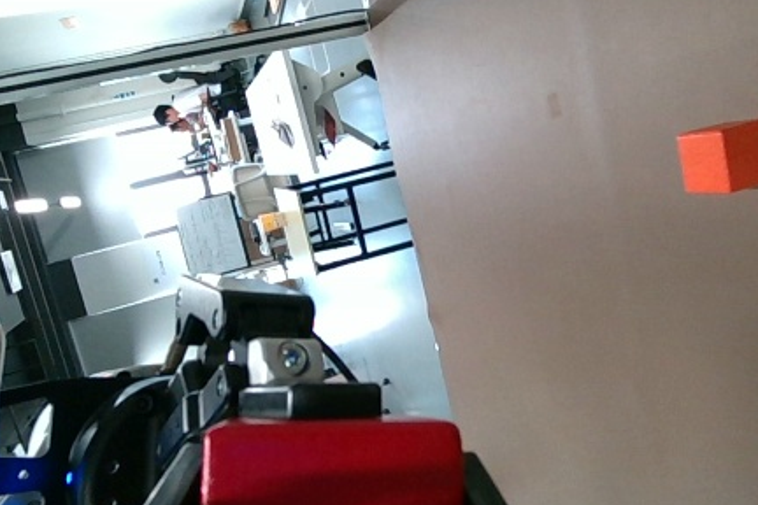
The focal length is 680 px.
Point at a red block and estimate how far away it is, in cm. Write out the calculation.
Position in the image: (732, 155)
Opposite edges: (723, 123), (733, 189)
Apparent span = sqrt((733 - 723)^2 + (189 - 123)^2) = 67 px
Real span: about 5.2 cm
Distance = focal length * real span / apparent span = 680 * 5.2 / 67 = 52.8 cm
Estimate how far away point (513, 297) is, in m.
1.088
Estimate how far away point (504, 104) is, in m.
0.949
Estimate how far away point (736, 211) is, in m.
0.588
